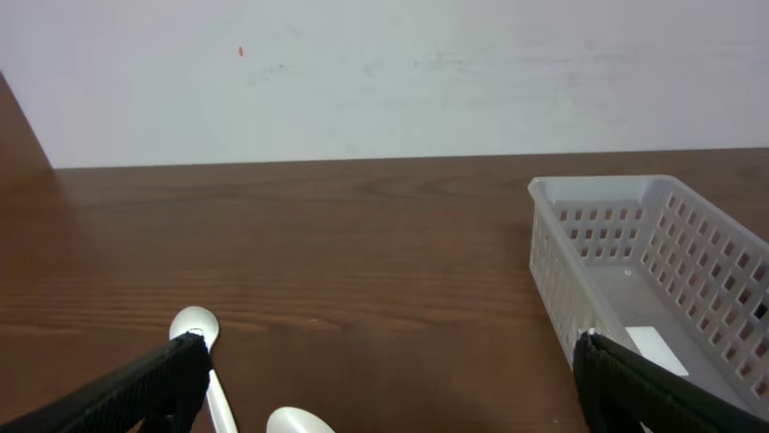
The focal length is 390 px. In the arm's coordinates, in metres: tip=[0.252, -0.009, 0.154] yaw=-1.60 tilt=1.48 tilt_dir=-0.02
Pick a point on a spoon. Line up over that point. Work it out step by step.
Spoon: at (196, 319)
Spot straight below the gripper: below the image
Error right in the image: about -0.167 m
Error up in the image: about 0.173 m
Image right, in the arm's axes = (cos(yaw), sin(yaw)) = (cos(-1.60), sin(-1.60)) = (-0.029, -1.000)
Image up, in the arm's axes = (-sin(yaw), cos(yaw)) = (1.000, -0.029)
Move = error right * image right + error up * image up = -0.167 * (-0.029, -1.000) + 0.173 * (1.000, -0.029) = (0.178, 0.162) m
Goal = tip + move = (0.252, -0.009) + (0.178, 0.162) = (0.430, 0.153) m
Distance to move = sqrt(0.178^2 + 0.162^2) = 0.241 m
Lined up already (within 0.02 m)? 0.241 >= 0.02, so no
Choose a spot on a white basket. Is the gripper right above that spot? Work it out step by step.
White basket: at (647, 260)
Spot straight below the gripper: below the image
Error right in the image: about 0.235 m
Error up in the image: about 0.221 m
Image right, in the arm's axes = (cos(yaw), sin(yaw)) = (cos(-1.60), sin(-1.60)) = (-0.029, -1.000)
Image up, in the arm's axes = (-sin(yaw), cos(yaw)) = (1.000, -0.029)
Move = error right * image right + error up * image up = 0.235 * (-0.029, -1.000) + 0.221 * (1.000, -0.029) = (0.214, -0.241) m
Goal = tip + move = (0.252, -0.009) + (0.214, -0.241) = (0.466, -0.250) m
Distance to move = sqrt(0.214^2 + (-0.241)^2) = 0.322 m
Lined up (within 0.02 m)? 0.322 >= 0.02, so no
